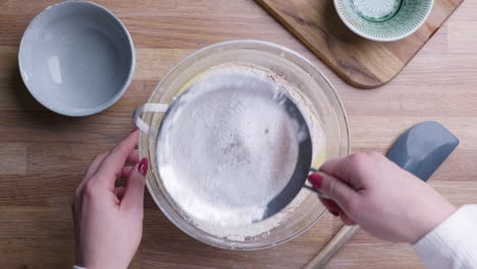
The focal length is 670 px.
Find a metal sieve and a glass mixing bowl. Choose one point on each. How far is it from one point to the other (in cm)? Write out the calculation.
Metal sieve: pixel (231, 146), depth ≈ 67.2 cm
Glass mixing bowl: pixel (311, 107), depth ≈ 72.8 cm
Difference in the image plane ≈ 9.4 cm
Depth difference = 72.8 - 67.2 = 5.6 cm
Total distance = sqrt(difference in the image plane^2 + depth difference^2) = sqrt(9.4^2 + 5.6^2) = 10.9 cm
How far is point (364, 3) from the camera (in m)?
0.731
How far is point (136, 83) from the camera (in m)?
0.729
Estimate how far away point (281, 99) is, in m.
0.674
